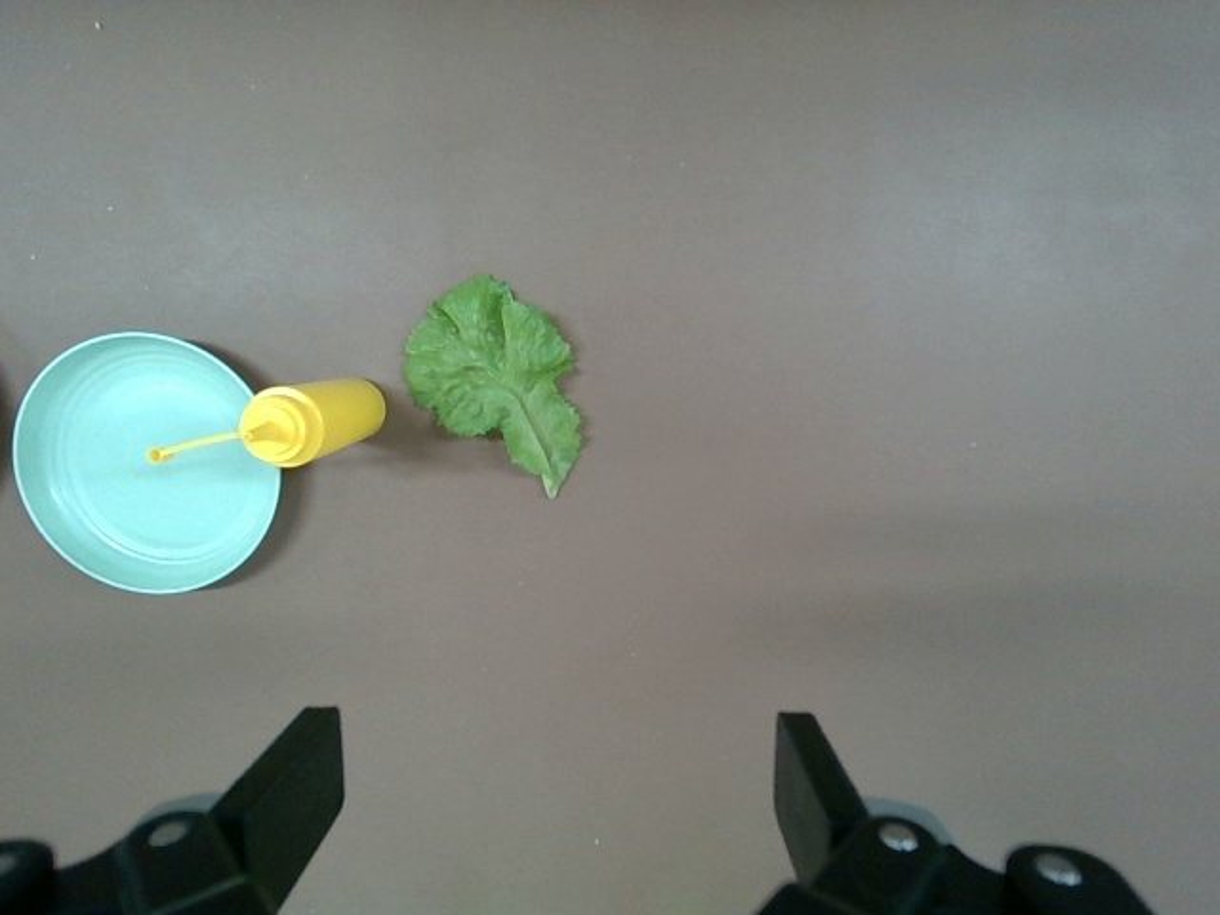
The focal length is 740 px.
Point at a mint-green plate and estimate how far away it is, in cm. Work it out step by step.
Location: (142, 525)
Opposite edges: (97, 338), (189, 589)
Apparent size = √((189 - 97)² + (589 - 338)²) = 267 px
Actual size ≈ 19.7 cm
Depth = focal length × actual size / apparent size = 740 × 19.7 / 267 = 54.6 cm
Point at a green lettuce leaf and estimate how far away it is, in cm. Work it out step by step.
Location: (488, 357)
Opposite edges: (421, 320), (578, 425)
Apparent size = √((578 - 421)² + (425 - 320)²) = 189 px
Actual size ≈ 14.1 cm
Depth = focal length × actual size / apparent size = 740 × 14.1 / 189 = 55.2 cm
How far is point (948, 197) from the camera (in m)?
0.541
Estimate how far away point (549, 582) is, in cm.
58.6
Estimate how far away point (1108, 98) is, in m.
0.531
